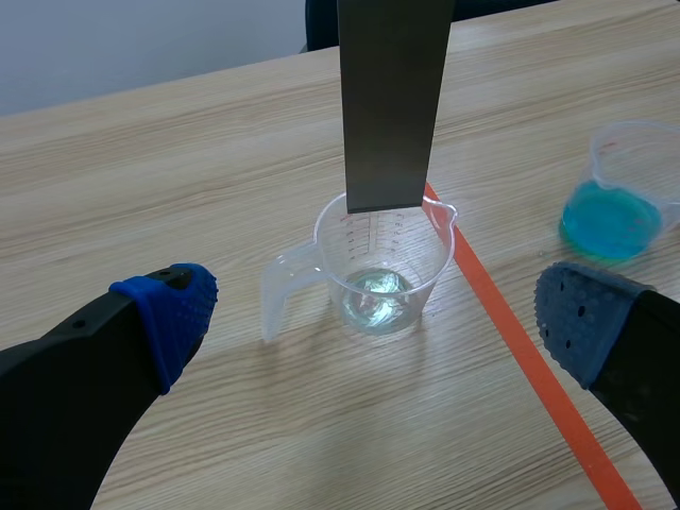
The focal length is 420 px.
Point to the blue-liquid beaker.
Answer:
[622, 197]

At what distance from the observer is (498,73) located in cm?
53.2

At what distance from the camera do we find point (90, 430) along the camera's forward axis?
0.246 ft

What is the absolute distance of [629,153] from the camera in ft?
1.18

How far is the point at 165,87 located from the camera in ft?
1.74

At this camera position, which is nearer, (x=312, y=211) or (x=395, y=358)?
(x=395, y=358)

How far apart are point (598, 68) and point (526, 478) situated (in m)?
0.52

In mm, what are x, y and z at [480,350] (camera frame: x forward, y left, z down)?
(324, -107, 68)

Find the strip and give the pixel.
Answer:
[393,96]

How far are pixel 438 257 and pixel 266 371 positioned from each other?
0.15 meters

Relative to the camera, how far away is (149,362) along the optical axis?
0.09m

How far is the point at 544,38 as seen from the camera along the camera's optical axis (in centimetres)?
57.8

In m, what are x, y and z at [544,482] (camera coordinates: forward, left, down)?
(0.272, -0.132, 0.145)

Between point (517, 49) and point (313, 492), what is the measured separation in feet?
1.93

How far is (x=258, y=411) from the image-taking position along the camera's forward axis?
302mm

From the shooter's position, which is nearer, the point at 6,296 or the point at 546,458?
the point at 546,458

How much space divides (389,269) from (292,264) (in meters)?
0.08

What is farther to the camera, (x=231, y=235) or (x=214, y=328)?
(x=231, y=235)

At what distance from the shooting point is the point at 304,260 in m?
0.36
